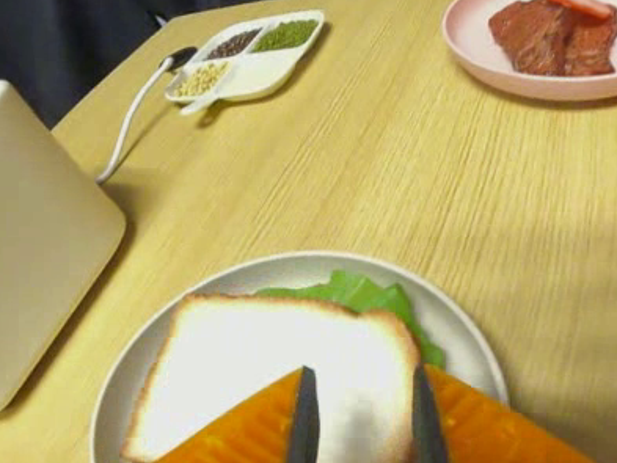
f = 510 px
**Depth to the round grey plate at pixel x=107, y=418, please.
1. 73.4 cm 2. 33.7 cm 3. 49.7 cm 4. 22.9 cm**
4. 22.9 cm

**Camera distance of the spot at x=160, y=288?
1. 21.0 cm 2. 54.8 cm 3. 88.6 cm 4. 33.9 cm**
4. 33.9 cm

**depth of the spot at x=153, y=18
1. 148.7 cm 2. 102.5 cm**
2. 102.5 cm

